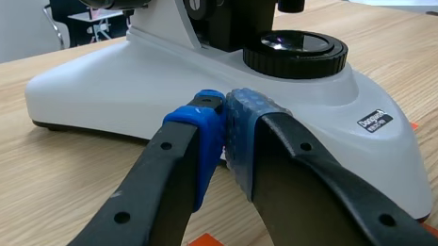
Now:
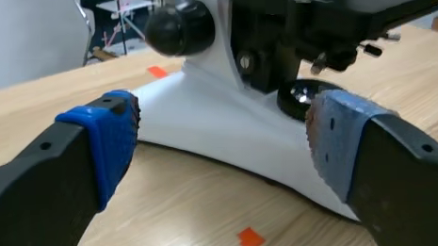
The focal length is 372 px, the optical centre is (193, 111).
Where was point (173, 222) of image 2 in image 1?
hidden
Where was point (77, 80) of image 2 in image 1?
[13, 70]
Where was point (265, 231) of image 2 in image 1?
[230, 239]
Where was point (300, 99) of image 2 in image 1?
[275, 46]
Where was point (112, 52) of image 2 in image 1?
hidden
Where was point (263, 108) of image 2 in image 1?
[224, 67]
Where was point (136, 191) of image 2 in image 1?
[51, 191]
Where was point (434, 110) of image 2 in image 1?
out of view
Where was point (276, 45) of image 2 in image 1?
out of view
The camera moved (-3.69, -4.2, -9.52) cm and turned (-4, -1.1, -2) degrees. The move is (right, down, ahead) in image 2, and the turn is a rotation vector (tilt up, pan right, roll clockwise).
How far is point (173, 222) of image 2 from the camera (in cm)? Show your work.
Match in image 1: hidden, so can't triangulate
Depth by eye: about 31.1 cm
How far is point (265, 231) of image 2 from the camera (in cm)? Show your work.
Match in image 1: (230, 239)
Lens distortion: small
Corrected for the turn = (230, 239) rotated by (4, 1.1, 2) degrees = (232, 212)
Parallax in x = 232 - 265 = -33 px
Pixels from centre = 232 - 193 = 39 px
Depth = (focal length * move right - pixels from centre * move ahead) / parallax = (372 * (-3.69) - 39 * (-9.52)) / (-33) = (-1372.68 - (-371.28)) / (-33) = -1001.4 / (-33) = 30.3 cm
